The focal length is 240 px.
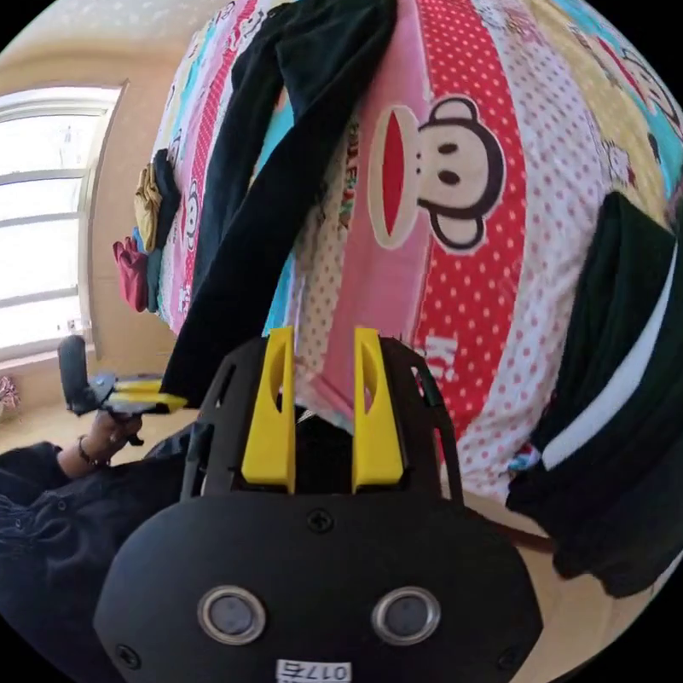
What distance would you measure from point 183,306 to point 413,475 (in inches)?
29.61

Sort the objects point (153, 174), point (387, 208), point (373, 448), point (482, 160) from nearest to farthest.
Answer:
point (373, 448), point (482, 160), point (387, 208), point (153, 174)

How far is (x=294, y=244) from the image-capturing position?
35.1 cm

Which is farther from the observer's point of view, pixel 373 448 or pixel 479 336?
pixel 479 336

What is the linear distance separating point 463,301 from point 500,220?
9.6 cm

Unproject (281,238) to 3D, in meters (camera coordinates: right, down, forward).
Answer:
(-0.082, -0.144, 0.306)

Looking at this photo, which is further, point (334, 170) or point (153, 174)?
point (153, 174)

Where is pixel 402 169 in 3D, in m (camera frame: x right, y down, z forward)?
(0.077, -0.206, 0.239)

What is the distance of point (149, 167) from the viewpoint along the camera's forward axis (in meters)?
0.546

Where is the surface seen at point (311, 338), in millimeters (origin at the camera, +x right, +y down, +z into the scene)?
(-43, -4, 346)

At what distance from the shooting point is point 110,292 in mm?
1096

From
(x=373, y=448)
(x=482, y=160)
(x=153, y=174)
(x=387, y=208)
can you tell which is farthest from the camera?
(x=153, y=174)

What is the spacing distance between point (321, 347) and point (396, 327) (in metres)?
0.113

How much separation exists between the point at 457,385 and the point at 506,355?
63mm

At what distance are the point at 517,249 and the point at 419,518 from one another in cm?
25.7

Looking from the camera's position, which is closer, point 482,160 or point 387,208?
point 482,160

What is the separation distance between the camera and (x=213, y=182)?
39.0 cm

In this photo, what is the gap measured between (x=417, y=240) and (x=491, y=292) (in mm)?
99

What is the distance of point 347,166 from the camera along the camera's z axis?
27.6cm

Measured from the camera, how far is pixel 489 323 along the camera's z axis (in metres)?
0.225

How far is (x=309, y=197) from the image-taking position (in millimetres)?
297

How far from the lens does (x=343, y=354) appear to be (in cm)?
31.9

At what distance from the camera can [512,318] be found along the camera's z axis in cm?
21.1
